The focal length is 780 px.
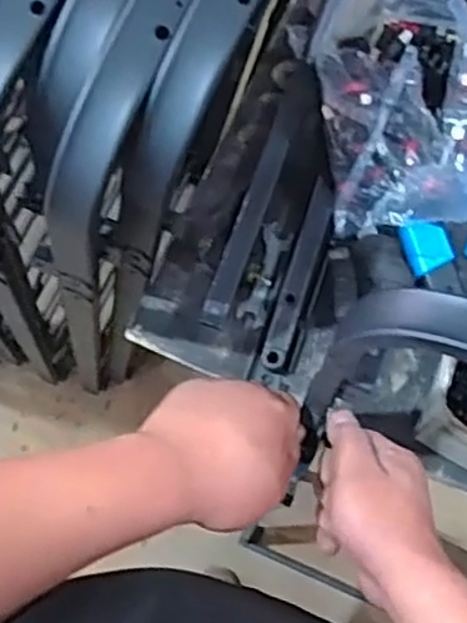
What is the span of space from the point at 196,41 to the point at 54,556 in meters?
0.277

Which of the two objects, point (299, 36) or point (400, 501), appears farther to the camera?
point (299, 36)

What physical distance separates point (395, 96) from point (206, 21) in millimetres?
267

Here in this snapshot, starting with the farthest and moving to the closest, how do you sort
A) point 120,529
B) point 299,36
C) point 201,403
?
point 299,36 → point 201,403 → point 120,529

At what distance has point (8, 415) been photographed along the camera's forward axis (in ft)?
4.580

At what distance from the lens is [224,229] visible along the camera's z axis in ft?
2.236

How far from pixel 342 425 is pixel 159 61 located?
0.853 feet

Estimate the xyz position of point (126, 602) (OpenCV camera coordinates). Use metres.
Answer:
(-0.054, 0.146, 0.386)

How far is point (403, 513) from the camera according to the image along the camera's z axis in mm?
472

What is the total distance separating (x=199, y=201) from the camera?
737 millimetres

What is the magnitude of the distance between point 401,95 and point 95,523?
43.7 cm

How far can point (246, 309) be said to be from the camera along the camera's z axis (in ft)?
2.273

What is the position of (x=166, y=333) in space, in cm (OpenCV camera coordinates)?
(-5.9, 2.0, 69.2)

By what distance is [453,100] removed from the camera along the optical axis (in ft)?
2.274

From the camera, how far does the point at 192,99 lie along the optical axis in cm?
42.7

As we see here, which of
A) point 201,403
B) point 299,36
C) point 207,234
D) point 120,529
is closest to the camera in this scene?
point 120,529

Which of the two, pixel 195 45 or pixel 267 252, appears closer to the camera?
pixel 195 45

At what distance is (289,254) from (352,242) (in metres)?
0.058

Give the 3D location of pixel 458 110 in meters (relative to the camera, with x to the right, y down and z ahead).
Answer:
(0.198, -0.176, 0.687)

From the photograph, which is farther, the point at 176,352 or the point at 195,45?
the point at 176,352

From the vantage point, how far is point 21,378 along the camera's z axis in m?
1.400

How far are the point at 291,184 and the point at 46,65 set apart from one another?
32.5 cm

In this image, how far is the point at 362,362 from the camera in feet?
1.584
